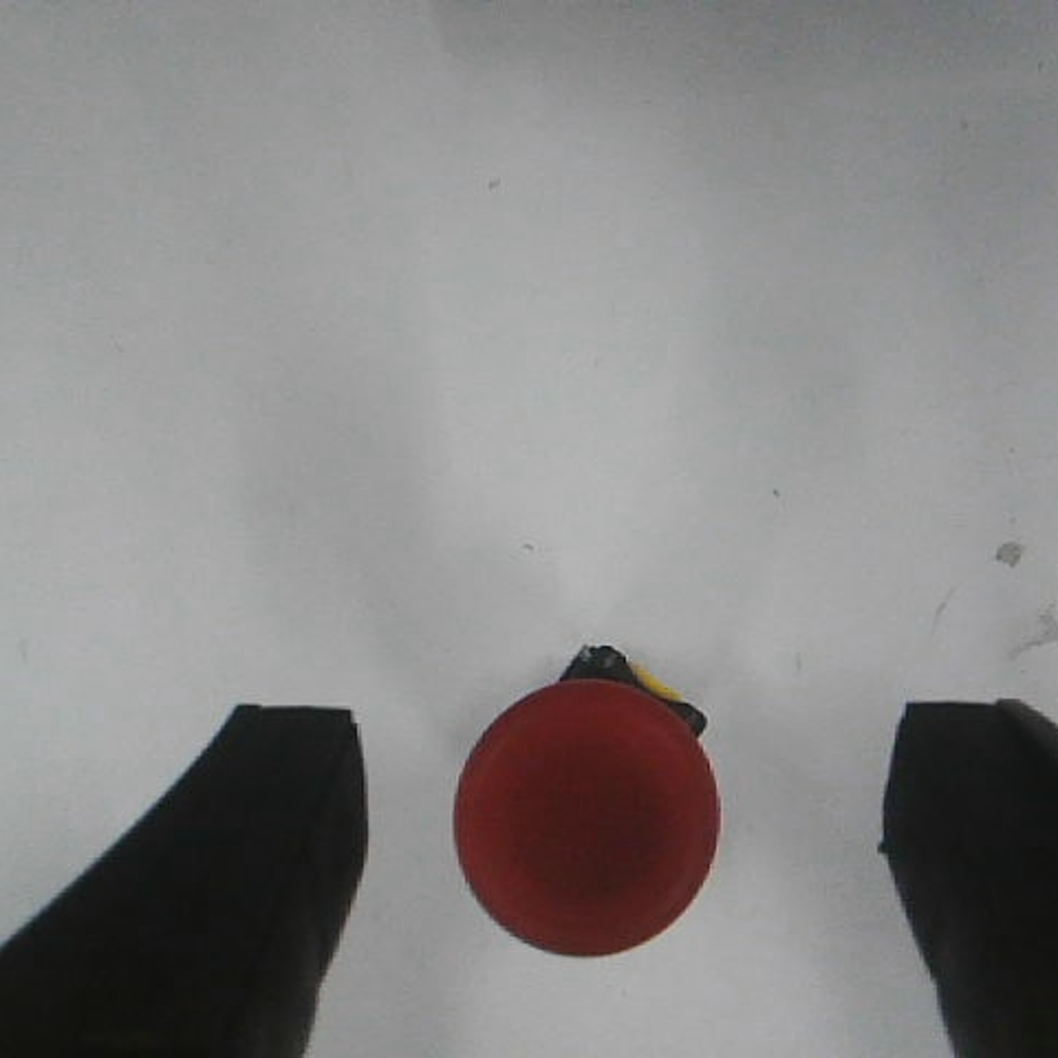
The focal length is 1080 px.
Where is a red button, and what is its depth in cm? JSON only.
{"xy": [585, 794], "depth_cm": 16.1}
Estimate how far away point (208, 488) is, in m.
0.24
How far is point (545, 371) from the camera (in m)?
0.25
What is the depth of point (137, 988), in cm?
7.2
